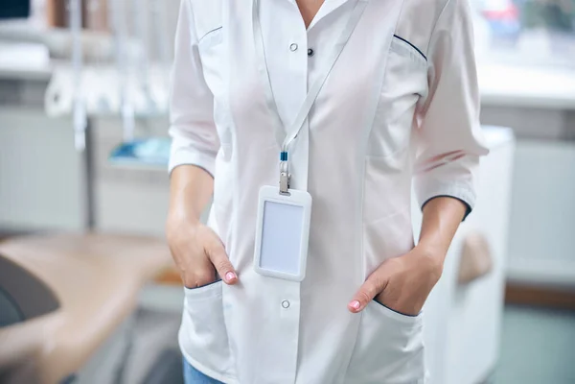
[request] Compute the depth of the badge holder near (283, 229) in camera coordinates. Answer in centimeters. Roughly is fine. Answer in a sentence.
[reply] Its depth is about 141 centimeters.
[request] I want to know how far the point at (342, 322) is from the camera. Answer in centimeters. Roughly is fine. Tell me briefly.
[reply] 143 centimeters.
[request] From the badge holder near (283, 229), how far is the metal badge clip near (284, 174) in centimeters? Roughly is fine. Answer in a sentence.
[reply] They're about 7 centimeters apart.
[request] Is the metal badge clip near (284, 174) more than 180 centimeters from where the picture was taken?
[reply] No.
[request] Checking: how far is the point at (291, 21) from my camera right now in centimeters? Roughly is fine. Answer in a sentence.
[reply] I'd estimate 140 centimeters.
